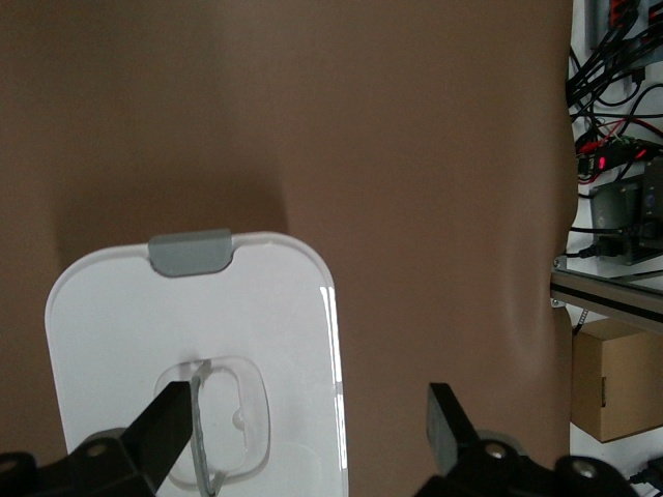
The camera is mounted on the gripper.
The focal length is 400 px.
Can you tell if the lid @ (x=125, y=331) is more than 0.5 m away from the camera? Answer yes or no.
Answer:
no
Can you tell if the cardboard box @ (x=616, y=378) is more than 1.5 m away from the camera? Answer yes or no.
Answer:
no
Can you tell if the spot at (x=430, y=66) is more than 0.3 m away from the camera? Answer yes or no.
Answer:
yes
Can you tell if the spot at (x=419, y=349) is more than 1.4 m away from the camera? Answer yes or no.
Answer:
no
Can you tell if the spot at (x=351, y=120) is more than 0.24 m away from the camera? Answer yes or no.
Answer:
yes
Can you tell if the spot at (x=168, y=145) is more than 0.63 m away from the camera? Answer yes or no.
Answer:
no
